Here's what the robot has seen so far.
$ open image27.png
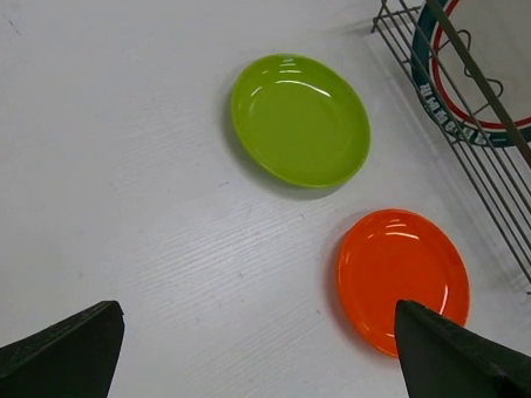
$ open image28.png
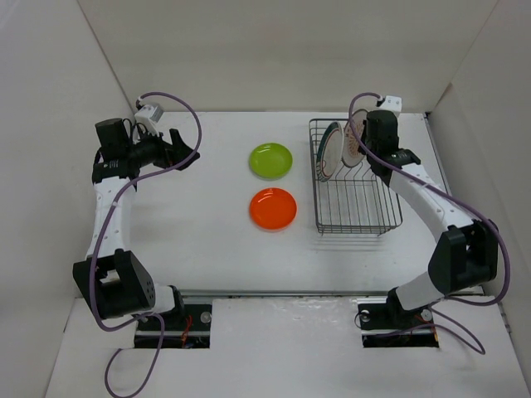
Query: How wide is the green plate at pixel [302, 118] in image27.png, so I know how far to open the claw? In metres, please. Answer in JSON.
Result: {"answer_m": 0.150}
